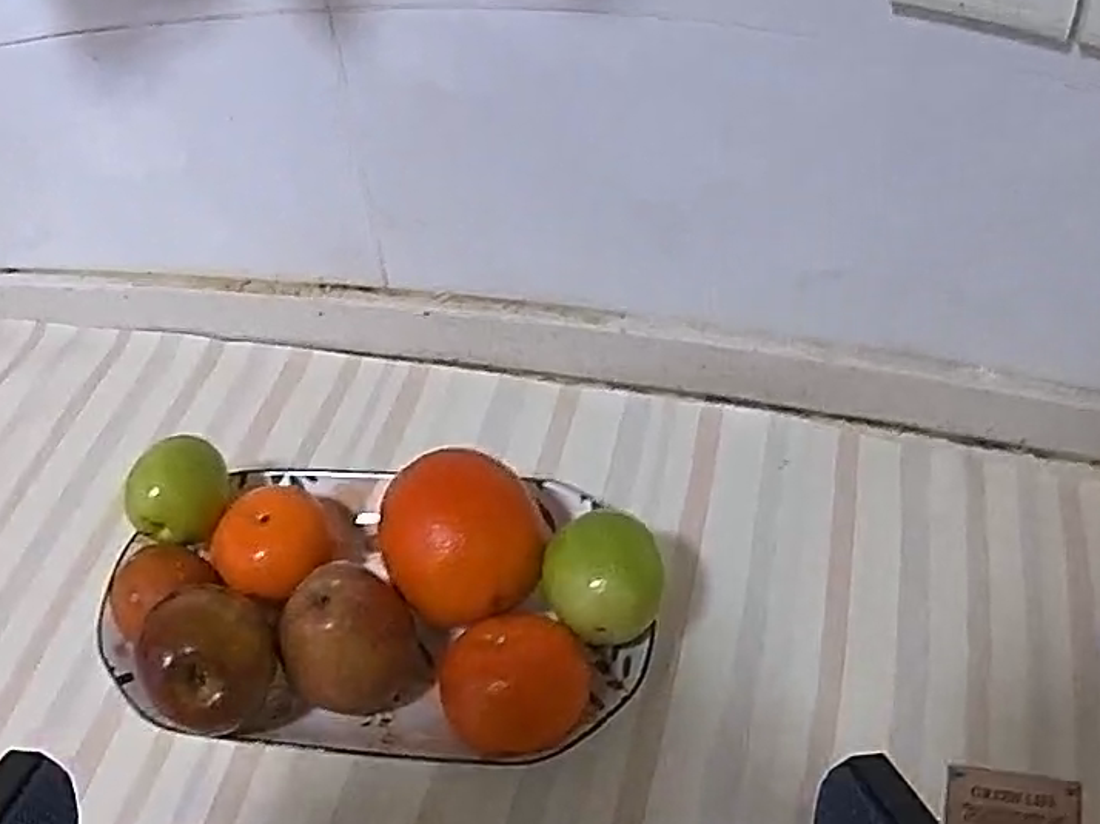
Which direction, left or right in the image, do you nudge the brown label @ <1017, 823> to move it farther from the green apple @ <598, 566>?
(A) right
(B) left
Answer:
A
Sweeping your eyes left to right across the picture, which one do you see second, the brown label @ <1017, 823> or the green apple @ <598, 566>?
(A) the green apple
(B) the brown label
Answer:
B
